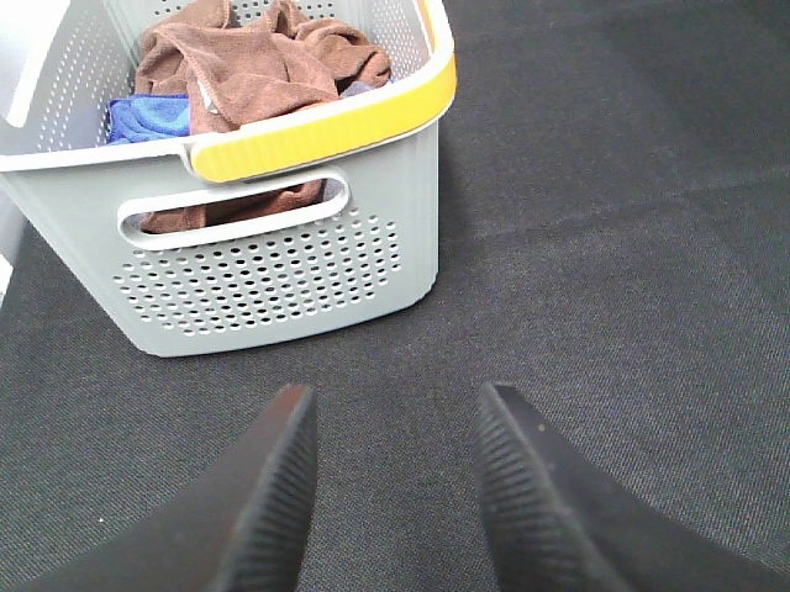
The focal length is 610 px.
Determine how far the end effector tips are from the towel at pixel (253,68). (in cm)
44.8 centimeters
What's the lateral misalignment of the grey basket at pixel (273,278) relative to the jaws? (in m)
0.069 meters to the left
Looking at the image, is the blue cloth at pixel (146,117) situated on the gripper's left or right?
left
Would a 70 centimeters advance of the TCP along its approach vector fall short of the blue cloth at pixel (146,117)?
no
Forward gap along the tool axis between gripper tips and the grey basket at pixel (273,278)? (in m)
0.245 meters
